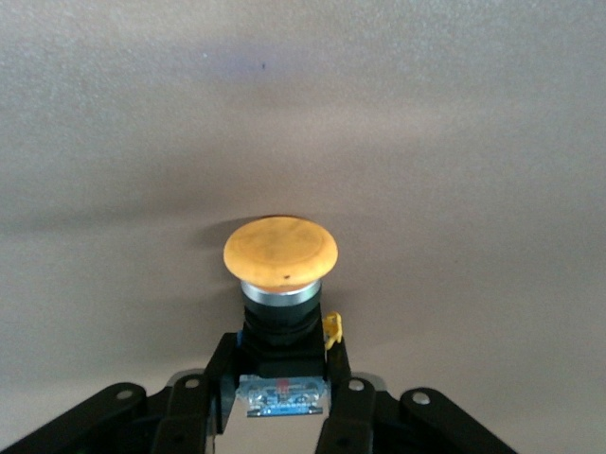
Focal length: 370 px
**Question:** quick q: the orange button located at (280, 251) under 300 millimetres from the cam? Reply YES or NO.
**Answer:** YES.

**Question:** Less than 90 millimetres from the camera: is that where the spot at pixel (49, 338) is? Reply YES or NO.
**Answer:** NO.

**Question:** Estimate how far from the lens the spot at pixel (480, 157) is. (Unit: mm)
**Answer:** About 133 millimetres.

**Question:** What distance separates the spot at pixel (589, 347) from the camera, in mm?
**Answer:** Close to 183 millimetres.

**Question:** How far is the orange button located at (280, 251) located from the spot at pixel (480, 157), in mm?
**Answer:** Roughly 80 millimetres in a straight line.

**Question:** what's the gap in depth from the spot at pixel (315, 268) to the spot at pixel (303, 207)
(Unit: mm)
**Answer:** 22 millimetres, approximately.

**Question:** Report the point-to-point distance between the spot at pixel (303, 207) and the spot at pixel (435, 411). (Unit: mm)
**Answer:** Straight line: 79 millimetres.

